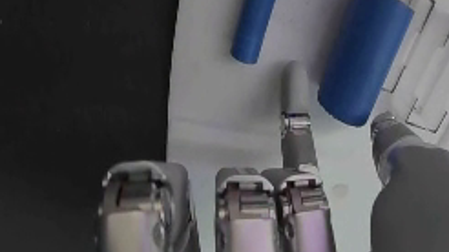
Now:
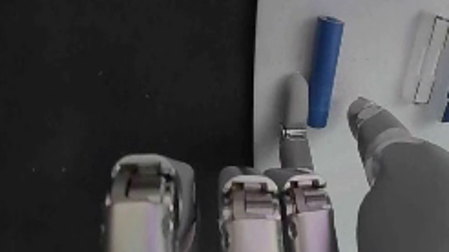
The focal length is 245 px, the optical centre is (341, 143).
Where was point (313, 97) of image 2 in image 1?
[241, 20]
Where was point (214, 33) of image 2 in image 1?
out of view
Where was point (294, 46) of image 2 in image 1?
out of view
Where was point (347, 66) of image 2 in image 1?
[296, 6]
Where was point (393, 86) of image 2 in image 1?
hidden
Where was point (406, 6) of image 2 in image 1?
out of view
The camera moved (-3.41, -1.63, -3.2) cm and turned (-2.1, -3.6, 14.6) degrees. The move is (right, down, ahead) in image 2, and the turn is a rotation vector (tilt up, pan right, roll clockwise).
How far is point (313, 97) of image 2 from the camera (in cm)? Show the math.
Same point in image 1: (241, 20)
Lens distortion: too large to triangulate
Depth ≈ 13.5 cm
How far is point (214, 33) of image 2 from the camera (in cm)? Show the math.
Same point in image 1: out of view, so can't triangulate
Depth ≈ 10.8 cm
